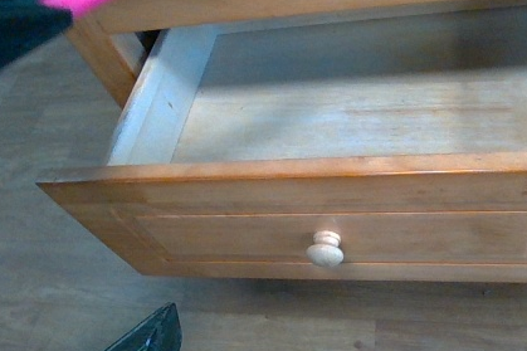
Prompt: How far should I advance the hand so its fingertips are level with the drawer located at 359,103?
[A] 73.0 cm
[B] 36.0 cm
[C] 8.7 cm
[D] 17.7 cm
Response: B

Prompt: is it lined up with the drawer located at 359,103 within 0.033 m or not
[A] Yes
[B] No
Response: B

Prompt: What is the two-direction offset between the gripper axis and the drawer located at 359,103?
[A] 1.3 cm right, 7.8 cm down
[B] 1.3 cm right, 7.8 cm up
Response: A

